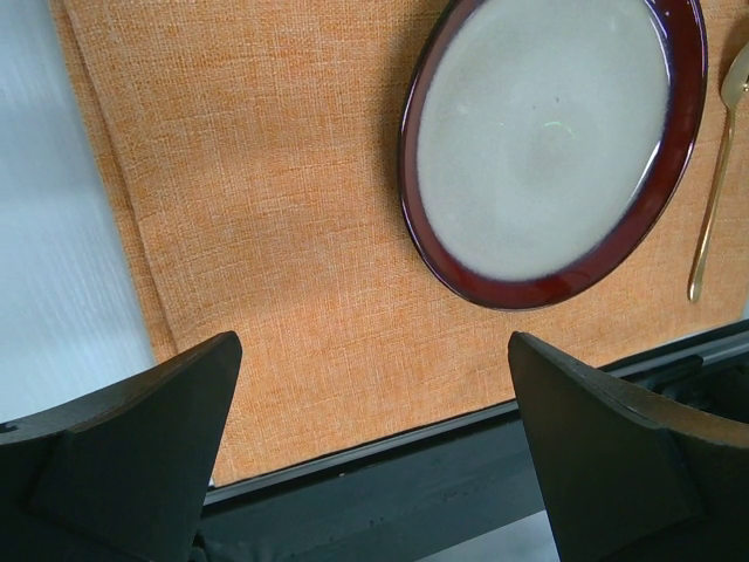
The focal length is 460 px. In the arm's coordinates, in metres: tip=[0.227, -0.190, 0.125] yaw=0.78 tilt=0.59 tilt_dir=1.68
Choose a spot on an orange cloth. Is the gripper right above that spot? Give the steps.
Orange cloth: at (242, 120)
Going straight down, the gripper lands at: (298, 242)
Gap right in the image ~ -0.022 m
Gap up in the image ~ 0.061 m
Image right, in the arm's axes = (cos(yaw), sin(yaw)) = (cos(0.78), sin(0.78)) = (0.711, 0.703)
Image up, in the arm's axes = (-sin(yaw), cos(yaw)) = (-0.703, 0.711)
Move = gap right * image right + gap up * image up = -0.022 * (0.711, 0.703) + 0.061 * (-0.703, 0.711) = (-0.059, 0.028) m
Target = tip + move = (0.227, -0.190) + (-0.059, 0.028) = (0.168, -0.162) m
Distance to move = sqrt((-0.059)**2 + 0.028**2) = 0.065 m
Lined up (within 0.02 m)? 0.065 >= 0.02, so no
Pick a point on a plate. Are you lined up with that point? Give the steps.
Plate: at (552, 116)
Going straight down, the gripper lands at: (298, 242)
Gap right in the image ~ 0.145 m
Gap up in the image ~ 0.057 m
Image right, in the arm's axes = (cos(yaw), sin(yaw)) = (cos(0.78), sin(0.78)) = (0.711, 0.703)
Image up, in the arm's axes = (-sin(yaw), cos(yaw)) = (-0.703, 0.711)
Move = gap right * image right + gap up * image up = 0.145 * (0.711, 0.703) + 0.057 * (-0.703, 0.711) = (0.063, 0.142) m
Target = tip + move = (0.227, -0.190) + (0.063, 0.142) = (0.290, -0.048) m
Distance to move = sqrt(0.063**2 + 0.142**2) = 0.155 m
Lined up (within 0.02 m)? 0.155 >= 0.02, so no
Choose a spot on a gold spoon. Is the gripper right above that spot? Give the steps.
Gold spoon: at (729, 96)
Going straight down, the gripper lands at: (298, 242)
Gap right in the image ~ 0.295 m
Gap up in the image ~ 0.065 m
Image right, in the arm's axes = (cos(yaw), sin(yaw)) = (cos(0.78), sin(0.78)) = (0.711, 0.703)
Image up, in the arm's axes = (-sin(yaw), cos(yaw)) = (-0.703, 0.711)
Move = gap right * image right + gap up * image up = 0.295 * (0.711, 0.703) + 0.065 * (-0.703, 0.711) = (0.164, 0.254) m
Target = tip + move = (0.227, -0.190) + (0.164, 0.254) = (0.391, 0.064) m
Distance to move = sqrt(0.164**2 + 0.254**2) = 0.302 m
Lined up (within 0.02 m)? 0.302 >= 0.02, so no
